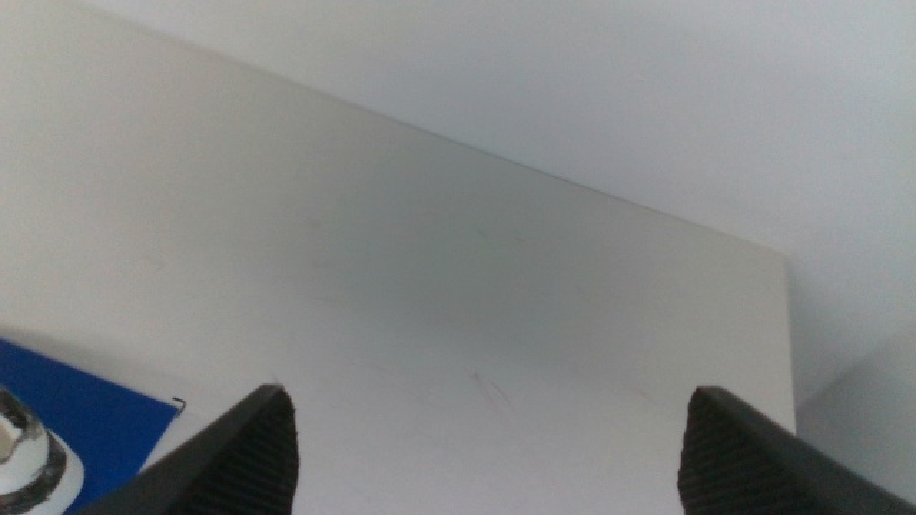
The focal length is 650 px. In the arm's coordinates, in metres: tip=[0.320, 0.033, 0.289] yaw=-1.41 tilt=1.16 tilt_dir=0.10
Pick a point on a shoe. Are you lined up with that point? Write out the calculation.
Shoe: pixel (43, 477)
Going straight down, the gripper lands: below the picture
Error right in the picture ≈ -0.176 m
Error up in the picture ≈ 0.088 m
Picture right, in the arm's axes = (cos(yaw), sin(yaw)) = (cos(-1.41), sin(-1.41)) = (0.160, -0.987)
Picture up, in the arm's axes = (-sin(yaw), cos(yaw)) = (0.987, 0.160)
Move = error right × picture right + error up × picture up = -0.176 × (0.160, -0.987) + 0.088 × (0.987, 0.160) = (0.059, 0.188) m
New position = tip + move = (0.320, 0.033) + (0.059, 0.188) = (0.379, 0.221) m
Distance to move = √(0.059² + 0.188²) = 0.197 m
Lined up (within 0.02 m)? 0.197 ≥ 0.02, so no
